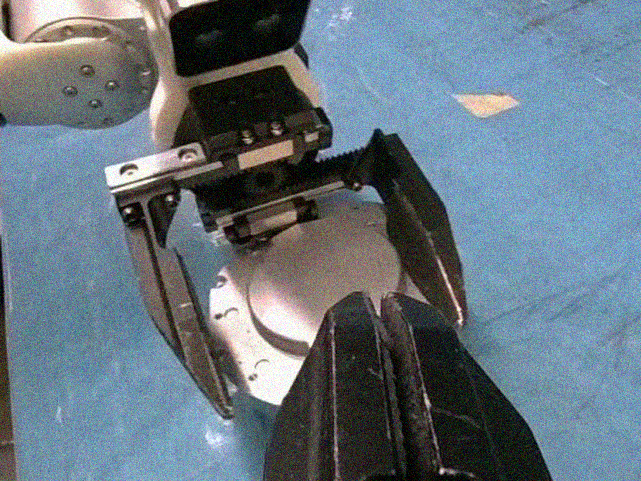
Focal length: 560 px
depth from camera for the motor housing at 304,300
approx. 18 cm
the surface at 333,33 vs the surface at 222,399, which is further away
the surface at 333,33
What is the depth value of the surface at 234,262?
approx. 20 cm
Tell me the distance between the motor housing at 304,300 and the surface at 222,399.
approx. 5 cm
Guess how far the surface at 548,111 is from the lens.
approx. 30 cm
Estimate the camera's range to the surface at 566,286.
approx. 22 cm
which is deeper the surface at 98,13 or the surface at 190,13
the surface at 98,13
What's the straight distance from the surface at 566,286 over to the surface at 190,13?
approx. 17 cm
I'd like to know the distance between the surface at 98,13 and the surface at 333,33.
approx. 22 cm
